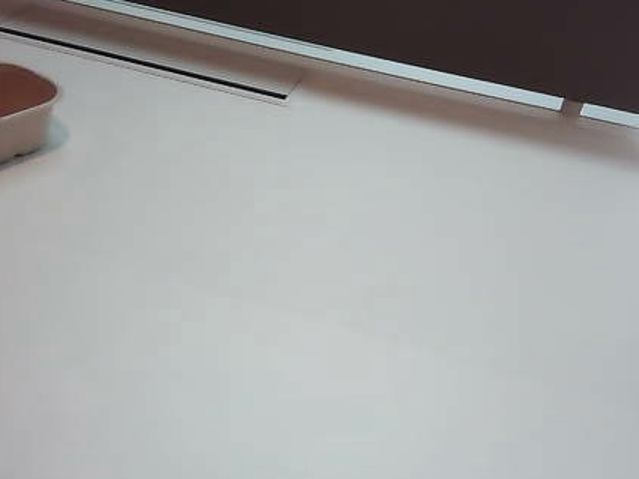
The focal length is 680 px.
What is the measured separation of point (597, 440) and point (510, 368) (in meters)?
0.070

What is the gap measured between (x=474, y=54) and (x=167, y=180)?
416 millimetres

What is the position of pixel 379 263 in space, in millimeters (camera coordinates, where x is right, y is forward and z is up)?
(48, 542, -19)

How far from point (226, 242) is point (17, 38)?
1.497ft

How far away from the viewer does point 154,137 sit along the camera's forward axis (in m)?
0.658

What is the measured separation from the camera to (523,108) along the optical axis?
83.4 centimetres

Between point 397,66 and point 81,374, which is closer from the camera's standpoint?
point 81,374

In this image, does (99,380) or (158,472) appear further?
(99,380)

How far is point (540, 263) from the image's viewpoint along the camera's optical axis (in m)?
0.571

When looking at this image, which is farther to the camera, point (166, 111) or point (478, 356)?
point (166, 111)

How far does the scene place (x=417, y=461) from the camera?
1.280ft

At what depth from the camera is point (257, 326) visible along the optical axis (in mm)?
465

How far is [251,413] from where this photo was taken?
1.322ft

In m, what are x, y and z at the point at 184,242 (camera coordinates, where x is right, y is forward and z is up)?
(-0.105, 0.530, -0.002)

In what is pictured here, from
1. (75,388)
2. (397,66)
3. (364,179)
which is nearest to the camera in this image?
(75,388)

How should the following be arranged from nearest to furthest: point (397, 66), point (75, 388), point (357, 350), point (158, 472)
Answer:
point (158, 472)
point (75, 388)
point (357, 350)
point (397, 66)

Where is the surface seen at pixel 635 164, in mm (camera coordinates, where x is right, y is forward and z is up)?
(341, 748, 81)

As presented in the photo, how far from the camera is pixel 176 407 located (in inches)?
15.70

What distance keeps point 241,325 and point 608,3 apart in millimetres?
555

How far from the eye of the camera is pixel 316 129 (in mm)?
717

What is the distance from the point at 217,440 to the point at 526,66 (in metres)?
0.606

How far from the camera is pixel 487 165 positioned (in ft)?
2.299

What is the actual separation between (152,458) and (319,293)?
180 mm
